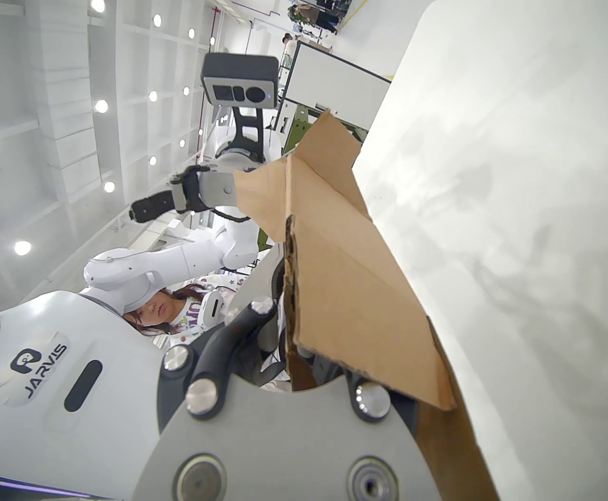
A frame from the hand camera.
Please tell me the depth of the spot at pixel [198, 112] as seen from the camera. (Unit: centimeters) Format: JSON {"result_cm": 592}
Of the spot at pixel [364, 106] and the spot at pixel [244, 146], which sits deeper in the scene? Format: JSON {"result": "spot at pixel [364, 106]"}
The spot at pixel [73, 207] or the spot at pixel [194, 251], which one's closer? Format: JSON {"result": "spot at pixel [194, 251]"}
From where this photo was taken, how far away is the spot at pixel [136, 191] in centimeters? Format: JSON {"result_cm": 489}
